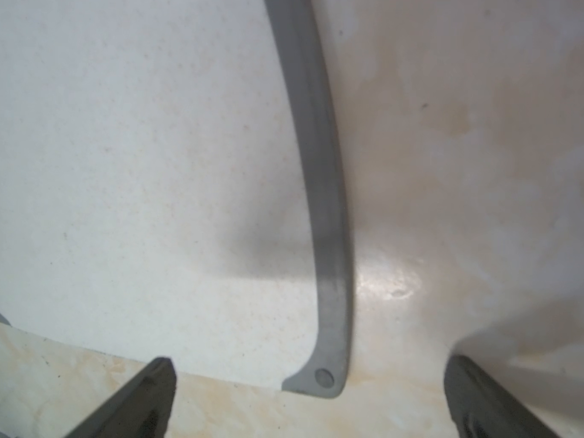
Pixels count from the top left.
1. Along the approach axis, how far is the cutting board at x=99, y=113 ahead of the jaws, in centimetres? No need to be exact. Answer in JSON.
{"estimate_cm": 6}
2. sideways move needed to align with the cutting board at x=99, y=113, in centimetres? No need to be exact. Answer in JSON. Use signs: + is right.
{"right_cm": -9}
